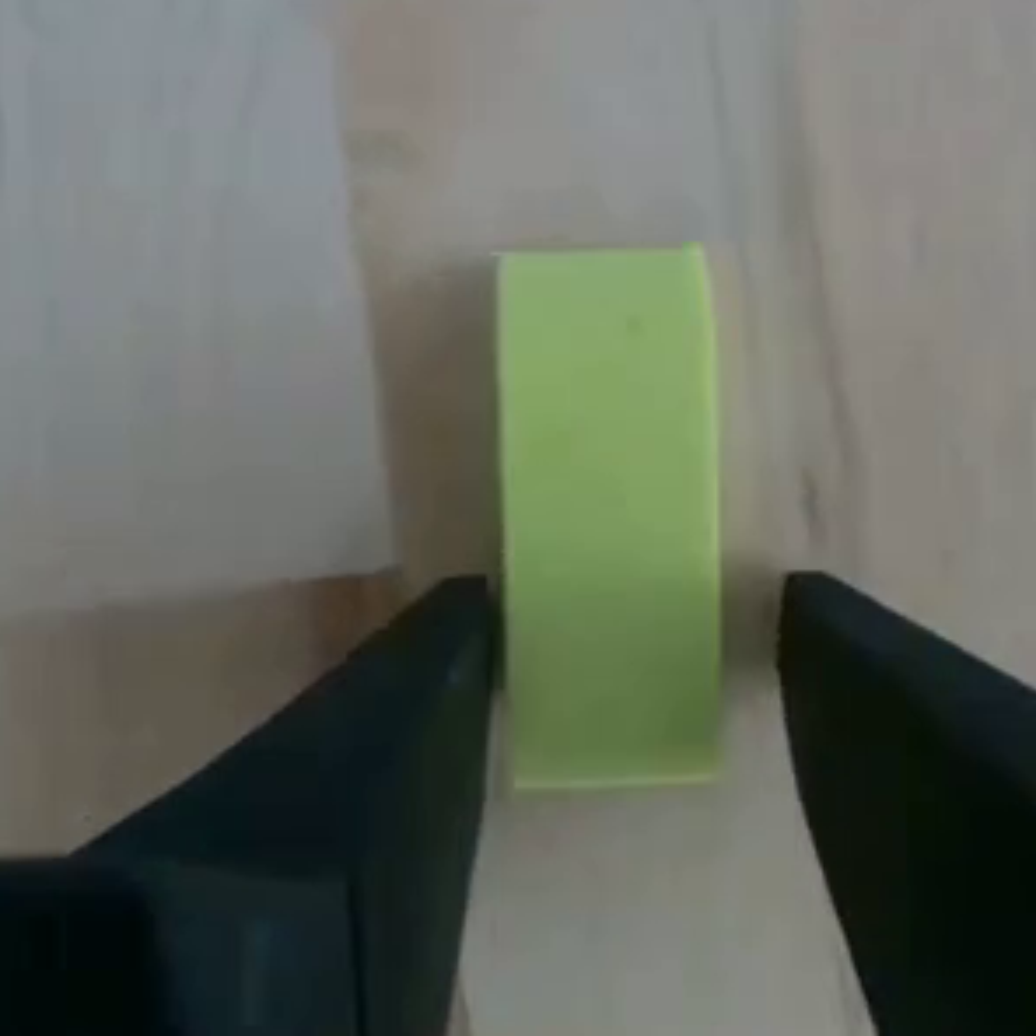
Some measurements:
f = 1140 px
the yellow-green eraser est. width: 2 centimetres.
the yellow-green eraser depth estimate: 9 centimetres.
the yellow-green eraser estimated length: 4 centimetres.
